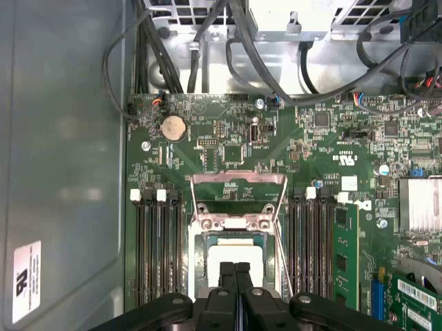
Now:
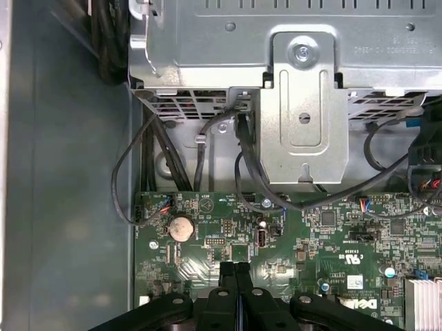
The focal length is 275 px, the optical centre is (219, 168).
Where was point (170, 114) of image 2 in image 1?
[163, 9]
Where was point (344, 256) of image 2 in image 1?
[338, 157]
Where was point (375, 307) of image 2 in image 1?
[370, 208]
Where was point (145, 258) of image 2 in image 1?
[137, 160]
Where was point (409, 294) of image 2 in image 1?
[403, 195]
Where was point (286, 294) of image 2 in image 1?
[280, 195]
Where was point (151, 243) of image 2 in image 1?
[143, 144]
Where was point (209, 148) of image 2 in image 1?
[202, 58]
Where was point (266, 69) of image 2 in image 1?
out of view
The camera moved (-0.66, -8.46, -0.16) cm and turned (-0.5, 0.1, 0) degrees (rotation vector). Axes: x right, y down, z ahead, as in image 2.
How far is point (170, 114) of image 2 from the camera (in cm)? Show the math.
Same point in image 1: (163, 9)
Lens distortion: small
Without the rotation = (163, 9) rotated by (0.5, -0.1, 0) degrees = (162, 6)
Disparity in y = 6 - 114 = -108 px
Pixels from centre = 6 - 168 = -162 px
Depth = (focal length * move down - pixels from centre * move ahead) / disparity = (275 * (-8.46) - (-162) * (-0.16)) / (-108) = (-2326.5 - 25.92) / (-108) = -2352.42 / (-108) = 21.8 cm
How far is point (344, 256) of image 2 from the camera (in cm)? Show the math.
Same point in image 1: (338, 157)
Lens distortion: small
Without the rotation = (338, 157) rotated by (0.5, -0.1, 0) degrees = (337, 155)
Disparity in y = 155 - 256 = -101 px
Pixels from centre = 155 - 168 = -13 px
Depth = (focal length * move down - pixels from centre * move ahead) / disparity = (275 * (-8.46) - (-13) * (-0.16)) / (-101) = (-2326.5 - 2.08) / (-101) = -2328.58 / (-101) = 23.1 cm
